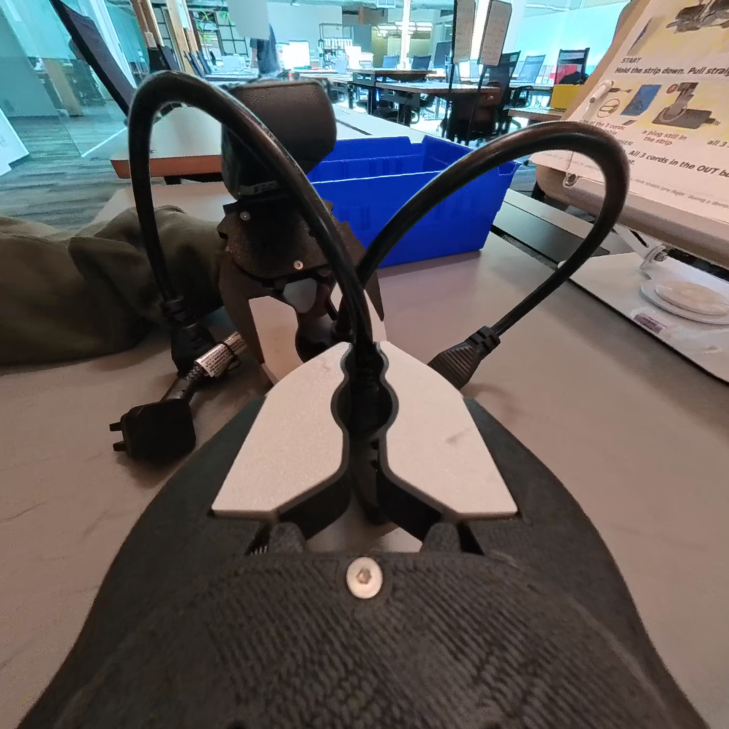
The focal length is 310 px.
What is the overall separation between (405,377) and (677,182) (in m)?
0.284

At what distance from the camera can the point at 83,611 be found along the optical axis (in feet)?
0.453

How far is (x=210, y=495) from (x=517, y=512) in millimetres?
66

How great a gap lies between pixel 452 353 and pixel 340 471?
15.6 centimetres

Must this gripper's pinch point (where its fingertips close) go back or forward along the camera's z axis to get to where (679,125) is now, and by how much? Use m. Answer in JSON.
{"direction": "forward", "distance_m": 0.090}

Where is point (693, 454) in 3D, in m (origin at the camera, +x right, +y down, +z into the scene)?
(0.215, 0.058, 0.199)

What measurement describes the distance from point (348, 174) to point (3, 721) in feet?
1.848

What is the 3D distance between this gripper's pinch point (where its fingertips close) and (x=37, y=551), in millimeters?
195

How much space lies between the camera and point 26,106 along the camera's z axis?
11.885 ft

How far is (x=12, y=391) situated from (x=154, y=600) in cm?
29.3

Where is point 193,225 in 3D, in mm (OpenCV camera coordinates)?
(-139, -113, 249)

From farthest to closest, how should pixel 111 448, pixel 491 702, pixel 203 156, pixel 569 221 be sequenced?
pixel 203 156 → pixel 569 221 → pixel 111 448 → pixel 491 702

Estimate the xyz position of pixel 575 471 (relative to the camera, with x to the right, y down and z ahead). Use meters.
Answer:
(0.131, 0.066, 0.189)

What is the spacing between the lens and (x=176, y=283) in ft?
0.834

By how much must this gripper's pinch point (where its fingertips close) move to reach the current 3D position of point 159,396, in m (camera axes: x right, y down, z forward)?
(-0.154, 0.032, 0.085)

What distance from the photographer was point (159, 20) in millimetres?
4151

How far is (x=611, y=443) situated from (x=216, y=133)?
1095 mm

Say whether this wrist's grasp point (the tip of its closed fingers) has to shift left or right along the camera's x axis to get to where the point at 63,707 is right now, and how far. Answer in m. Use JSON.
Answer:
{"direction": "left", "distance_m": 0.040}

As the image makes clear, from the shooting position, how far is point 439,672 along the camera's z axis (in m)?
0.041

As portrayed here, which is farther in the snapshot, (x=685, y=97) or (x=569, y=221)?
(x=569, y=221)

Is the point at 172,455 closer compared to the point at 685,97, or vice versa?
the point at 172,455

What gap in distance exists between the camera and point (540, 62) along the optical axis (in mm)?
4254

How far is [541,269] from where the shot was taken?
0.383m

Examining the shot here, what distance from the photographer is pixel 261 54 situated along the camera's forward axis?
4.330m

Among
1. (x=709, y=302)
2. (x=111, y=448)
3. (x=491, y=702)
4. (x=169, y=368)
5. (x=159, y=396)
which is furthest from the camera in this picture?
(x=709, y=302)

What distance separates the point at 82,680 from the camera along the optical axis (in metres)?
0.043

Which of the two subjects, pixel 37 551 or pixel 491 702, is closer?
pixel 491 702
